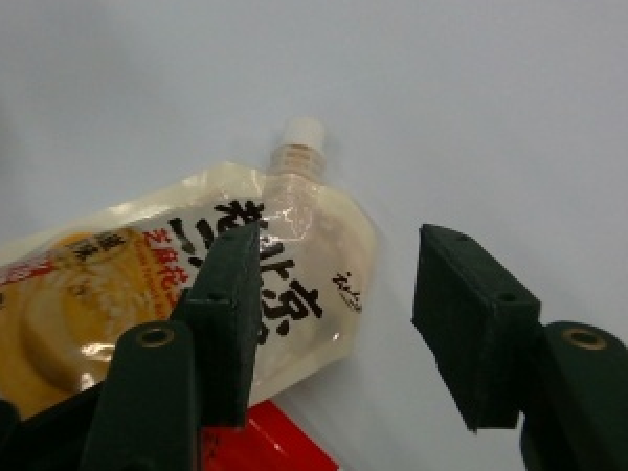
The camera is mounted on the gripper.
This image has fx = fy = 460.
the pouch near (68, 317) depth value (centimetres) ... 12.7
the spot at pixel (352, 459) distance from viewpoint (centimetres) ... 14.2
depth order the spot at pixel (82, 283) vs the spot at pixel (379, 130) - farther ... spot at pixel (379, 130)
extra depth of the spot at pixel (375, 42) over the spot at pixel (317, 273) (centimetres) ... 8.0
